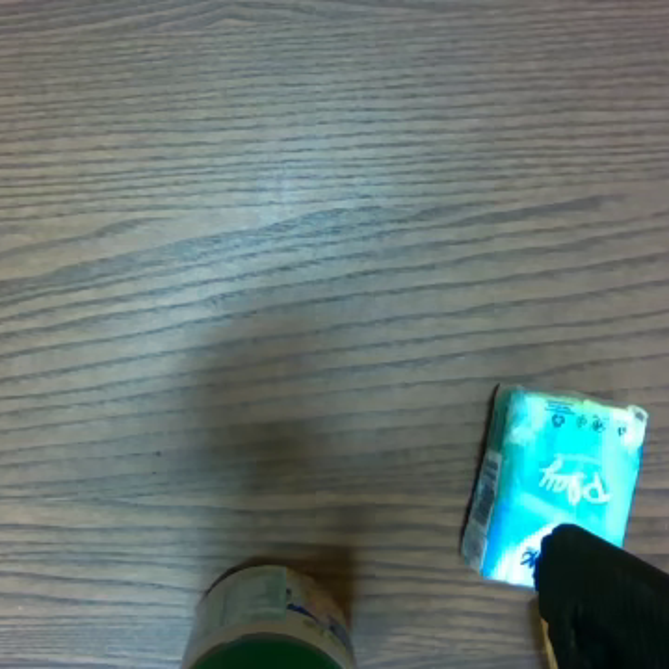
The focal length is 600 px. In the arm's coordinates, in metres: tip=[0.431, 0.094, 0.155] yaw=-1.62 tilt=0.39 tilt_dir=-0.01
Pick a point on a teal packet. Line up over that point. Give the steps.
Teal packet: at (560, 467)
Going straight down, the gripper lands at: (259, 399)
Error right in the picture: about 0.112 m
Error up in the picture: about -0.020 m
Picture right, in the arm's axes = (cos(yaw), sin(yaw)) = (cos(-1.62), sin(-1.62)) = (-0.049, -0.999)
Picture up, in the arm's axes = (-sin(yaw), cos(yaw)) = (0.999, -0.049)
Move = error right * picture right + error up * picture up = 0.112 * (-0.049, -0.999) + (-0.020) * (0.999, -0.049) = (-0.025, -0.111) m
Target = tip + move = (0.431, 0.094) + (-0.025, -0.111) = (0.406, -0.017) m
Length of the move = sqrt((-0.025)^2 + (-0.111)^2) = 0.114 m
Lined up already (within 0.02 m)? 0.114 >= 0.02, so no
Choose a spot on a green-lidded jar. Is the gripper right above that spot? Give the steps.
Green-lidded jar: at (270, 621)
Going straight down, the gripper lands at: (259, 399)
Error right in the picture: about 0.005 m
Error up in the picture: about -0.065 m
Picture right, in the arm's axes = (cos(yaw), sin(yaw)) = (cos(-1.62), sin(-1.62)) = (-0.049, -0.999)
Picture up, in the arm's axes = (-sin(yaw), cos(yaw)) = (0.999, -0.049)
Move = error right * picture right + error up * picture up = 0.005 * (-0.049, -0.999) + (-0.065) * (0.999, -0.049) = (-0.065, -0.002) m
Target = tip + move = (0.431, 0.094) + (-0.065, -0.002) = (0.366, 0.092) m
Length of the move = sqrt((-0.065)^2 + (-0.002)^2) = 0.065 m
Lined up (within 0.02 m)? 0.065 >= 0.02, so no
